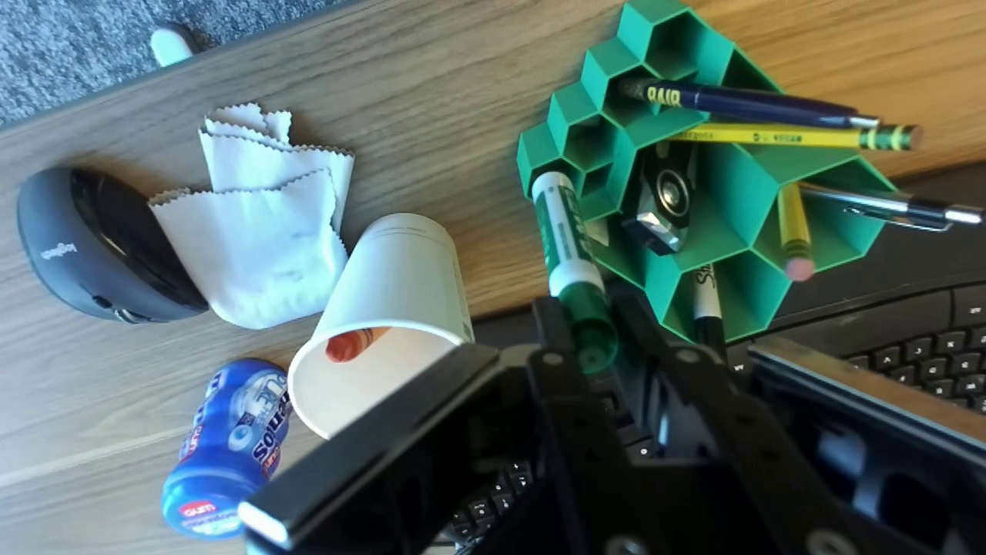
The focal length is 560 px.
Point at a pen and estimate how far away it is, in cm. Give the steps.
Location: (565, 232)
Endpoints: (549, 279), (596, 265)
Span in the image = sqrt((596 - 549)**2 + (279 - 265)**2) = 49 px
Physical span ~ 1.6 cm
Depth = focal length * physical span / span in the image = 560 * 1.6 / 49 = 18.3 cm
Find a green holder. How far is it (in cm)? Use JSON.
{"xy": [730, 192], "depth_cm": 24.1}
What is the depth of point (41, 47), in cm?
96.1
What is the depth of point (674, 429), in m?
0.12
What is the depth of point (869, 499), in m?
0.10
